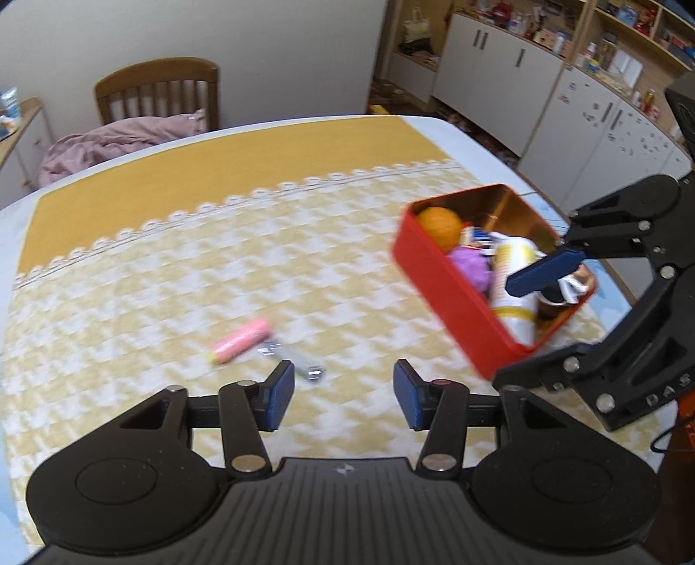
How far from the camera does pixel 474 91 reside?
1948 mm

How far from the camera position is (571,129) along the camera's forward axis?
1.441 meters

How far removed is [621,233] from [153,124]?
39.60 inches

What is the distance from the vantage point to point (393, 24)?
2.218m

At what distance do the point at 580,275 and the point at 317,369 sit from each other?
31.5cm

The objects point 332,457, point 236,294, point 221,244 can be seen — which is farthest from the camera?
point 221,244

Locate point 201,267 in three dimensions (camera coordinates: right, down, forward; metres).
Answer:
(-0.145, -0.023, 0.309)

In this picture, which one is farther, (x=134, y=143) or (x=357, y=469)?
(x=134, y=143)

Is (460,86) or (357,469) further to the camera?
(460,86)

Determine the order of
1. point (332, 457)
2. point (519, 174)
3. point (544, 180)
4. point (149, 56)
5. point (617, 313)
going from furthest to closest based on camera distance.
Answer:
point (519, 174) > point (544, 180) > point (149, 56) > point (617, 313) > point (332, 457)

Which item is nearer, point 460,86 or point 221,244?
point 221,244

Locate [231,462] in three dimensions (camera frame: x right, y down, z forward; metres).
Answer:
(-0.024, 0.037, 0.060)

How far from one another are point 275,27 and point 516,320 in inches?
46.25

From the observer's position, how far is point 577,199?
159.6 centimetres

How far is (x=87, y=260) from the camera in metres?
0.290

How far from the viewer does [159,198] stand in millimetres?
358

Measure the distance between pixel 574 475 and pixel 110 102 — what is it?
125.1 centimetres

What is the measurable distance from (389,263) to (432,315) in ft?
0.243

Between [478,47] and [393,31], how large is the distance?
0.992 meters

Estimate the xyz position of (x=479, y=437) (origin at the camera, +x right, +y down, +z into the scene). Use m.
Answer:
(0.117, 0.127, 0.245)

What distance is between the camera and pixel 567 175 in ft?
5.251

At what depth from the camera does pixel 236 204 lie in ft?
1.205

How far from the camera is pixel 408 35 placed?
2287mm
